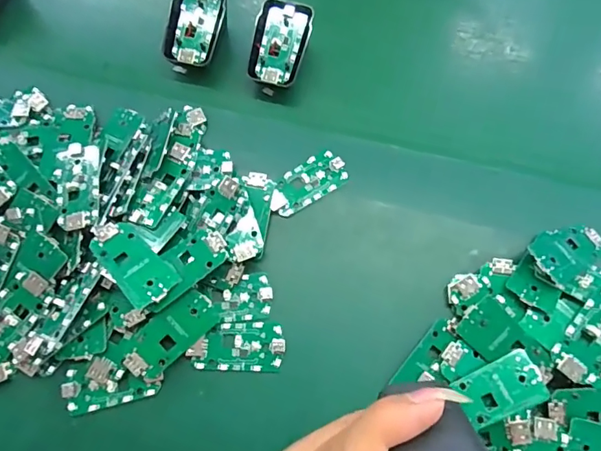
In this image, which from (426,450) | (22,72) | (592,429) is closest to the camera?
(426,450)

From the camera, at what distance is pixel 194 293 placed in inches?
12.46

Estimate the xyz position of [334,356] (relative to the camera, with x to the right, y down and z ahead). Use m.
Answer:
(0.022, 0.086, 0.305)

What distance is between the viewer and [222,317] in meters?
0.317

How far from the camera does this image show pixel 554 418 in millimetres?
283

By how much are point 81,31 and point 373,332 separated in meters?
0.389

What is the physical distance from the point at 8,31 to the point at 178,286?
32.2cm

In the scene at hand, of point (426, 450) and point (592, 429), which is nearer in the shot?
point (426, 450)

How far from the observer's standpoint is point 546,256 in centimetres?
30.5

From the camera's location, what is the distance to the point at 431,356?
305 millimetres

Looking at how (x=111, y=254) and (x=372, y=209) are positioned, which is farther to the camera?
(x=372, y=209)

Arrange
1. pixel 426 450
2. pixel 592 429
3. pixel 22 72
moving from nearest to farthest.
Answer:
pixel 426 450 < pixel 592 429 < pixel 22 72

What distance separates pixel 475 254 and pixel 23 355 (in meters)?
0.312

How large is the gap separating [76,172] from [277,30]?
0.192 meters

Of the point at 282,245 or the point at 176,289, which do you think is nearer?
the point at 176,289

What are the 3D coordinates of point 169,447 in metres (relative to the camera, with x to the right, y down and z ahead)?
(-0.085, 0.144, 0.306)

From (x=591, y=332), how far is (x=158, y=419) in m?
0.283

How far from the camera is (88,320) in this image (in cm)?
31.0

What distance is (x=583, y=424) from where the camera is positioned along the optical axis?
0.280 m

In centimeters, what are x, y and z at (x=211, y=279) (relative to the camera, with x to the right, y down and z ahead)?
(-6.1, 3.7, 32.4)

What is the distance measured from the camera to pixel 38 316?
0.312 meters

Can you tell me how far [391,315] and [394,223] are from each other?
2.68 inches

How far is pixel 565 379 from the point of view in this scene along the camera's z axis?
287 millimetres
